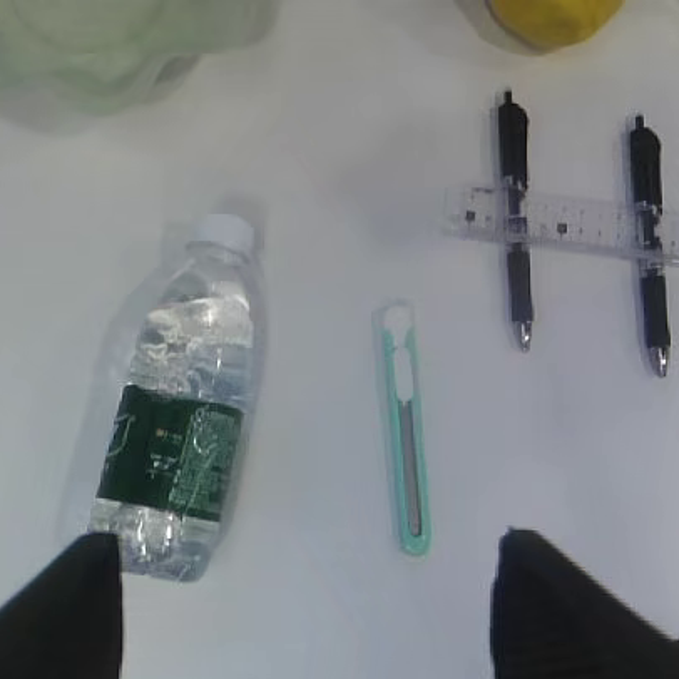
Operator: Ignore everything else; how wide is the bottle at (188,392)? A rough figure will do. Tell me briefly.
Robot: Probably around 6 centimetres.
Operator: Figure out the length of the bottle at (188,392). A rough figure will do. Answer in a sentence.
Robot: It's 18 centimetres long.
Operator: nearer the camera? the ruler at (576,224) or the bottle at (188,392)
Tell me briefly.
Robot: The bottle, it seems.
